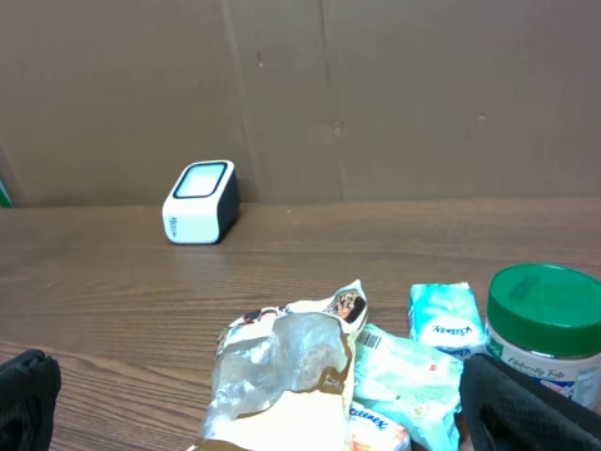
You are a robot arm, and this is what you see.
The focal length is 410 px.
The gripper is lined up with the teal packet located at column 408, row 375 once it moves one hundred millimetres to the right and one hundred forty-seven millimetres down.
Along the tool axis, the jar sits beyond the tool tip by one hundred thirty millimetres.
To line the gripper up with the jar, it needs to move one hundred seventy millimetres to the right.
